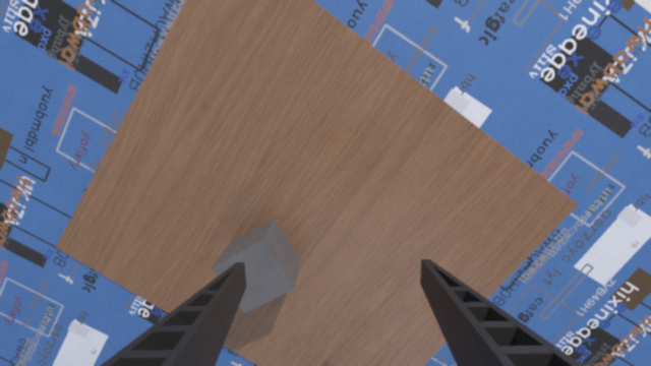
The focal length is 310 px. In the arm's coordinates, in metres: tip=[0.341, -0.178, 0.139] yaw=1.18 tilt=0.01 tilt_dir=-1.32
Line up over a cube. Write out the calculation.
Cube: pixel (262, 263)
Where the gripper would land: (332, 217)
Error right in the picture ≈ -0.044 m
Error up in the picture ≈ -0.016 m
Picture right, in the arm's axes = (cos(yaw), sin(yaw)) = (cos(1.18), sin(1.18)) = (0.381, 0.925)
Picture up, in the arm's axes = (-sin(yaw), cos(yaw)) = (-0.925, 0.381)
Move = error right × picture right + error up × picture up = -0.044 × (0.381, 0.925) + (-0.016) × (-0.925, 0.381) = (-0.002, -0.047) m
Goal = tip + move = (0.341, -0.178) + (-0.002, -0.047) = (0.339, -0.225) m
Distance to move = √((-0.002)² + (-0.047)²) = 0.047 m
Already lined up (within 0.02 m)? 0.047 ≥ 0.02, so no
